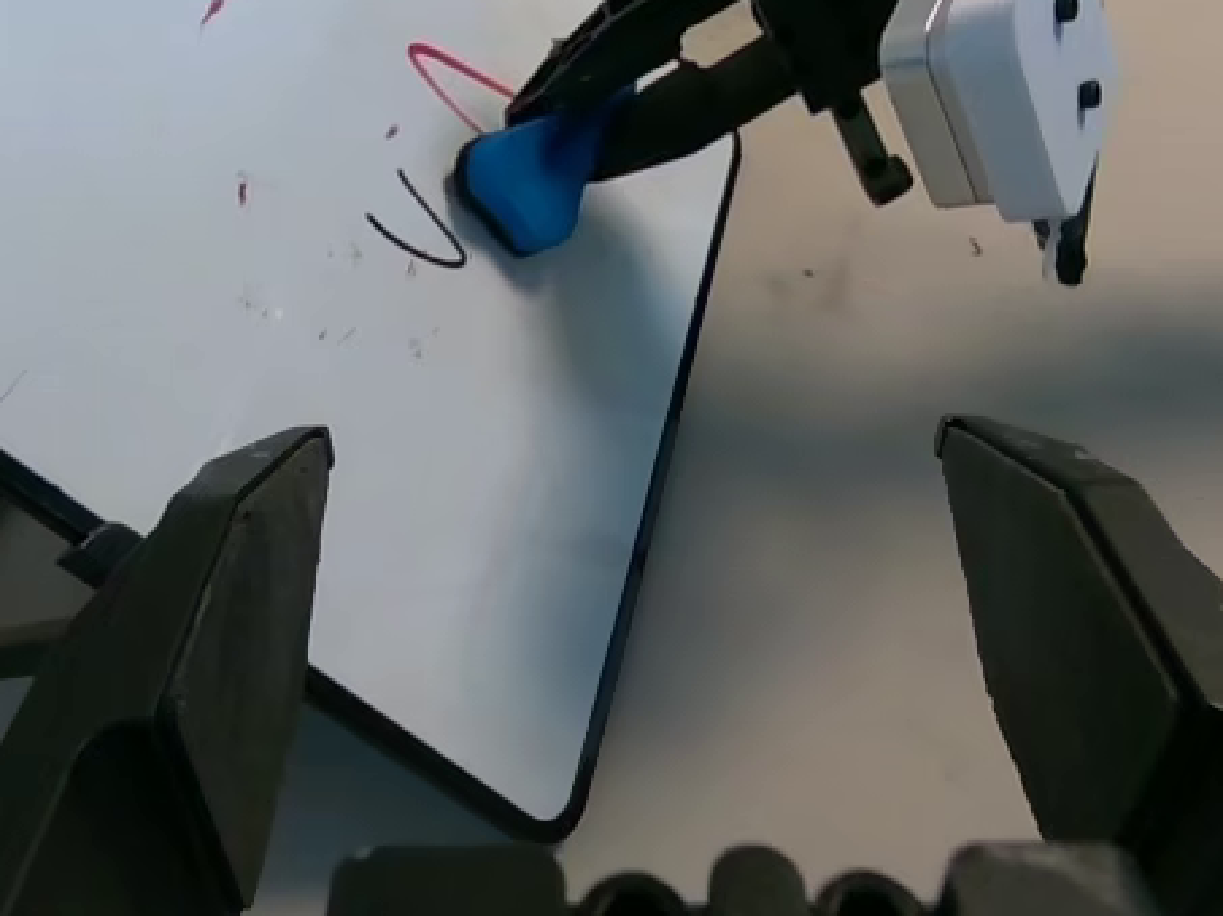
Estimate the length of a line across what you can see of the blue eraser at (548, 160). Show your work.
Physical size: about 3.0 cm
Opposite edges: (536, 120), (571, 231)
Apparent size = sqrt((571 - 536)^2 + (231 - 120)^2) = 116 px
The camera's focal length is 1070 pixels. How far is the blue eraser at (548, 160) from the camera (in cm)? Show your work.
Depth = focal length * physical size / apparent size = 1070 * 3.0 / 116 = 27.7 cm
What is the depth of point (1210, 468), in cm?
33.2
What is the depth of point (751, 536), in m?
0.29
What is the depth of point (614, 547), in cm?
26.8
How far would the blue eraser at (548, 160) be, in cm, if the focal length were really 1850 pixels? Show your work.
Depth = focal length * physical size / apparent size = 1850 * 3.0 / 116 = 47.8 cm
